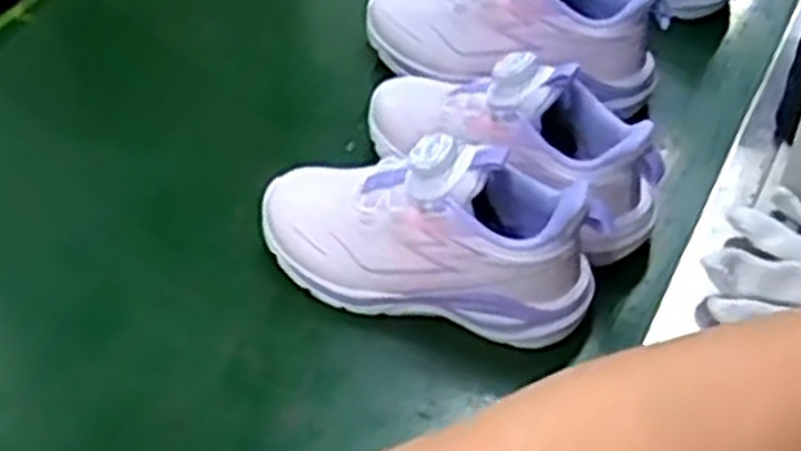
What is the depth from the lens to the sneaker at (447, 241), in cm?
58.2
